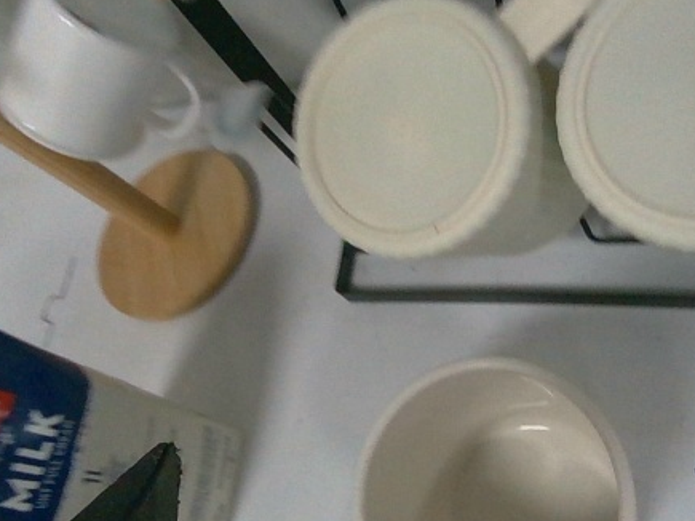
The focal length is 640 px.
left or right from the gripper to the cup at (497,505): Right
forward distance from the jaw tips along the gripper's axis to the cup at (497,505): 4.8 in
